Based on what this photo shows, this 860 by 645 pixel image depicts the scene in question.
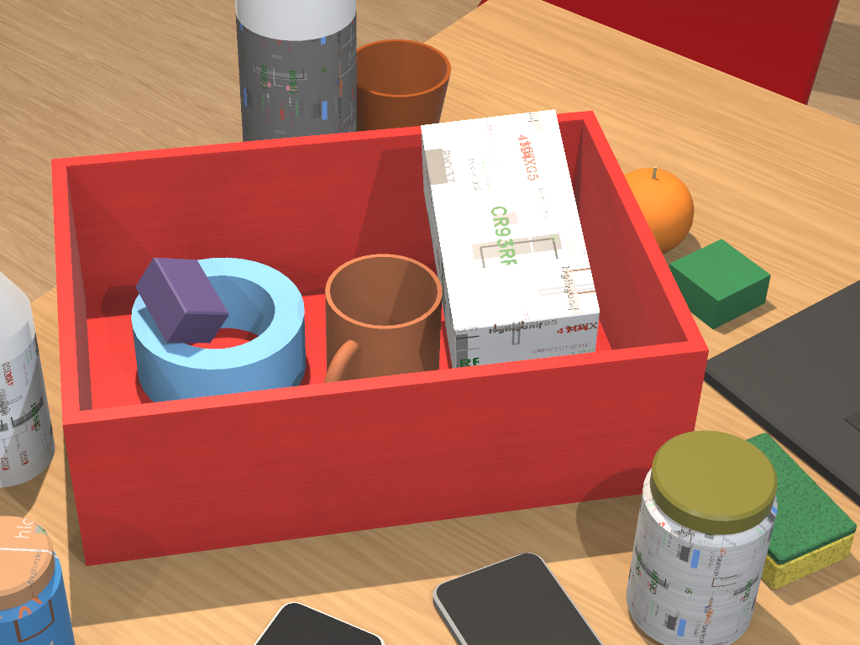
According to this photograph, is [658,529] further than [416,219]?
No

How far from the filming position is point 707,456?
921mm

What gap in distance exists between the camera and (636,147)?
1353mm

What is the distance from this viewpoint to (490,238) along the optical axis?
101.8 cm

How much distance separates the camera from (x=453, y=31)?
1.484 meters

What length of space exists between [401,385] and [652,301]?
0.193 m

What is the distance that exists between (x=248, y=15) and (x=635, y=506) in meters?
0.443

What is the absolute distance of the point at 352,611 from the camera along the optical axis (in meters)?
0.980

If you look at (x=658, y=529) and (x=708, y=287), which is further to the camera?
(x=708, y=287)

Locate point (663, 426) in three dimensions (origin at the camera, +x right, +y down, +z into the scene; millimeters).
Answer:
(145, 64, 1020)

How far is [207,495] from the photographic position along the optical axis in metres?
0.981

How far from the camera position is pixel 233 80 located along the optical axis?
2822 mm

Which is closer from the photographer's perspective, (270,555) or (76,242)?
(270,555)

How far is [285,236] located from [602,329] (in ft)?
0.778

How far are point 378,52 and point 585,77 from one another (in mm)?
209

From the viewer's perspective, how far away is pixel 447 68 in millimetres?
1290

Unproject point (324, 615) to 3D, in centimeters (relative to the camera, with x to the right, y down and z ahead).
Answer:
(-6.2, 17.2, 96.7)
